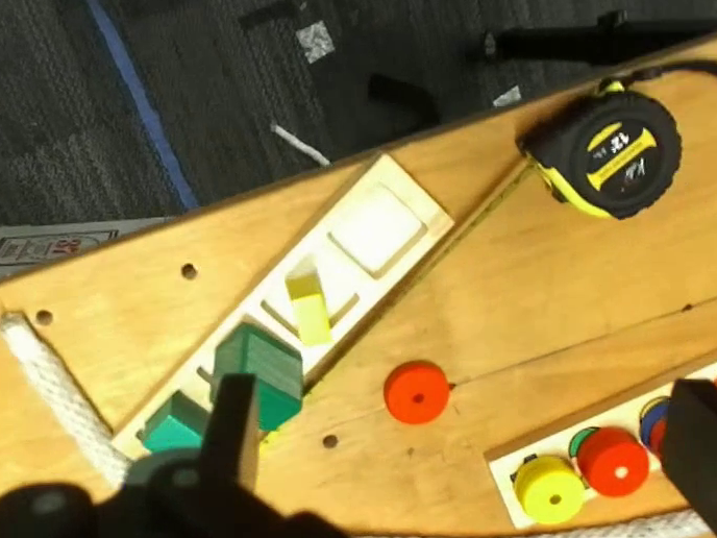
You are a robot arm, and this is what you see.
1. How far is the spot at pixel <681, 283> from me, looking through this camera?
Roughly 44.7 cm
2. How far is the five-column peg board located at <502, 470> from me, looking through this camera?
Roughly 46.6 cm
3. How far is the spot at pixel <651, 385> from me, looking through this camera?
Roughly 46.2 cm
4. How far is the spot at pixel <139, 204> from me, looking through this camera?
Roughly 127.4 cm
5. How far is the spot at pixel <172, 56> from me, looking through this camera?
Roughly 121.5 cm
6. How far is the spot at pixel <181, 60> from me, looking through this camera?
Roughly 122.0 cm
